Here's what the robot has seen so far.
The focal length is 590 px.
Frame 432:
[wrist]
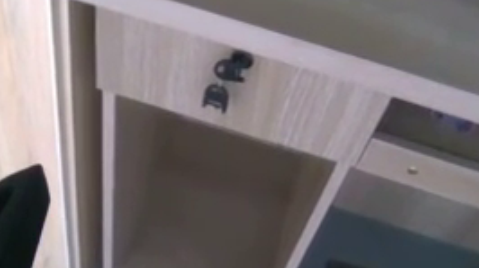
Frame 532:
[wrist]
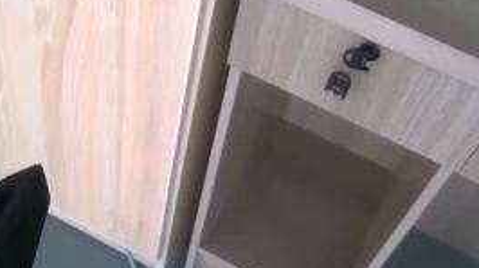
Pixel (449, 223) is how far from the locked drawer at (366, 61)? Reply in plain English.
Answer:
Around 755mm, point to point.
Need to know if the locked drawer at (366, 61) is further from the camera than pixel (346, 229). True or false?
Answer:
false
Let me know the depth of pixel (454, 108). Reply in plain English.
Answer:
Around 619mm.
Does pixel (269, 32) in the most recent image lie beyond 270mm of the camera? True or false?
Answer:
true
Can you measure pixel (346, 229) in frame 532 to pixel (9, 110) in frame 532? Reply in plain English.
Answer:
Somewhere around 641mm.
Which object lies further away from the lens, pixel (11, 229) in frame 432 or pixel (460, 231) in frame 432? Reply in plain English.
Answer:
Probably pixel (460, 231) in frame 432.
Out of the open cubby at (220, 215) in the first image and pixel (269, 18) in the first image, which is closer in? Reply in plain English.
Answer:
Closer: pixel (269, 18) in the first image
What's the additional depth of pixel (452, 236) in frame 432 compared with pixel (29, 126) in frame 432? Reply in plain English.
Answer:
Close to 584mm.
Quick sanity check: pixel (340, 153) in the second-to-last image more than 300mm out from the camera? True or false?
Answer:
true
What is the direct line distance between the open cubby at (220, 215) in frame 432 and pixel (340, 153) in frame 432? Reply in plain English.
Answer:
I get 504mm.
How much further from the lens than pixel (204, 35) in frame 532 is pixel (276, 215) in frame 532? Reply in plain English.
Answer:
The gap is 437mm.
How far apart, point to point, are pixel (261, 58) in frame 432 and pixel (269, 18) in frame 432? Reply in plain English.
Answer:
I get 39mm.
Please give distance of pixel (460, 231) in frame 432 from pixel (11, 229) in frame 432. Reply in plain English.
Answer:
Approximately 1274mm.
